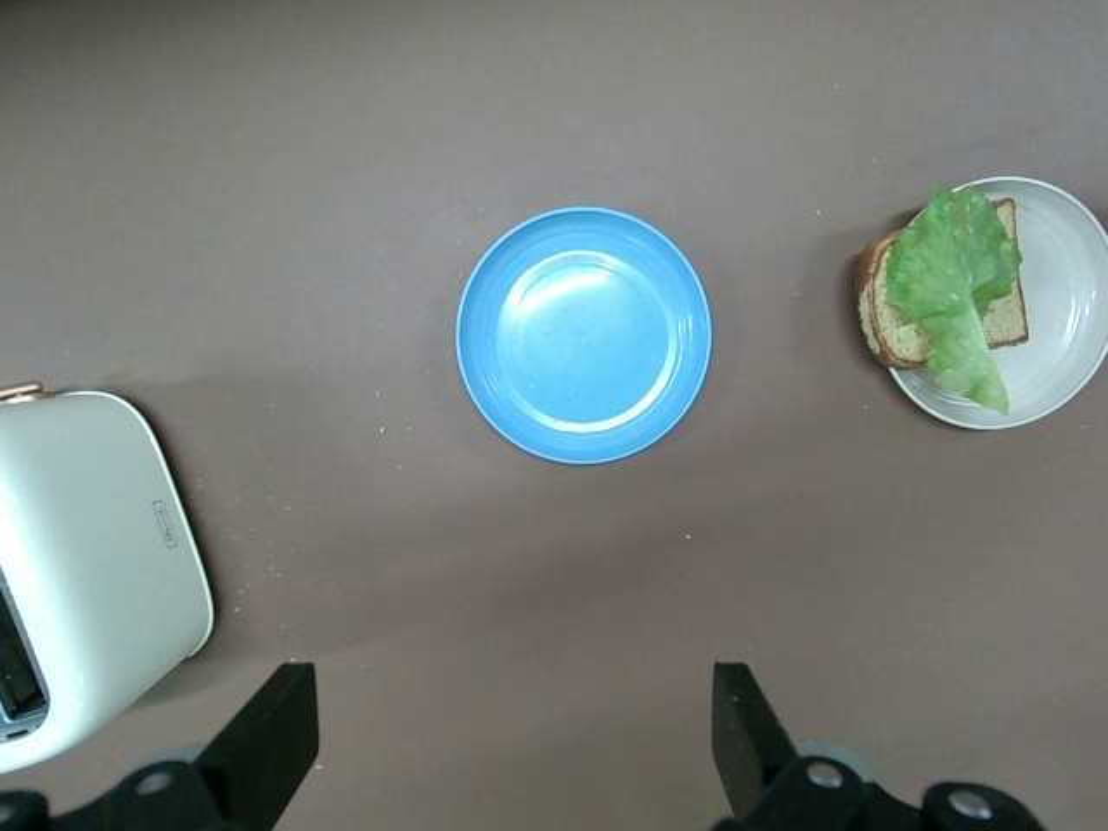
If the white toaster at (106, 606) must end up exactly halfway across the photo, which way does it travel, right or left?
Right

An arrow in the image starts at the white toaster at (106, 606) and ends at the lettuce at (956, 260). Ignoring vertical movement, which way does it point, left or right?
Right

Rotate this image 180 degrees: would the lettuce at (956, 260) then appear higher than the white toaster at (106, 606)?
No

